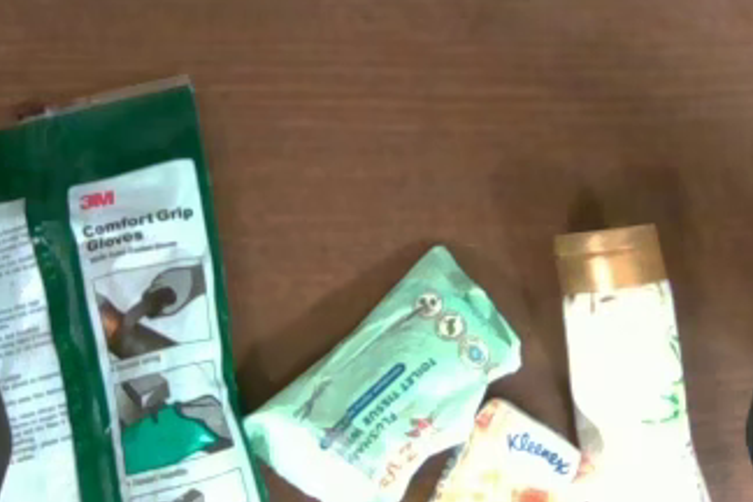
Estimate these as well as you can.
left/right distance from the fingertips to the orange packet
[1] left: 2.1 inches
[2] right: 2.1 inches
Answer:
2
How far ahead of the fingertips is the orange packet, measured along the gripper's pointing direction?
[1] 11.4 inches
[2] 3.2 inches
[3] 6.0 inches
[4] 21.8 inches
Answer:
3
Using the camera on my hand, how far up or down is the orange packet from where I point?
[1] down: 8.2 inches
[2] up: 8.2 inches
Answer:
1
